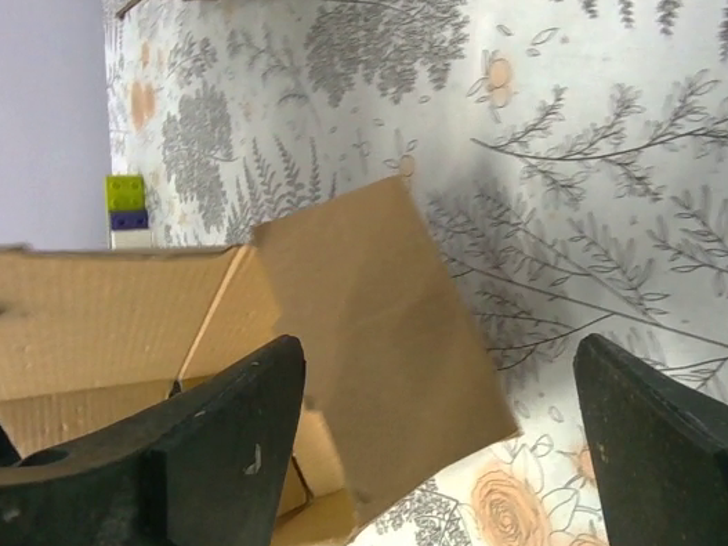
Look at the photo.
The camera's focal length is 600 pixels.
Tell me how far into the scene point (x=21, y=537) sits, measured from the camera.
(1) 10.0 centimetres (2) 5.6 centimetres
2
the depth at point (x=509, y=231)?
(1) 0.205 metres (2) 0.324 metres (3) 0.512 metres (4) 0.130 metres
1
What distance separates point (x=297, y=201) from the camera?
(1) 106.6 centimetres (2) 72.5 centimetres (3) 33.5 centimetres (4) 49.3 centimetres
3
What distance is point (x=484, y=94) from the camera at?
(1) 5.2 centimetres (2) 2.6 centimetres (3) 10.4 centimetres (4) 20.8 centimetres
4
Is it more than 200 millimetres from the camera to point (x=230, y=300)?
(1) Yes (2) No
1
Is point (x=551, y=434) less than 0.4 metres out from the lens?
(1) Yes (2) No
1
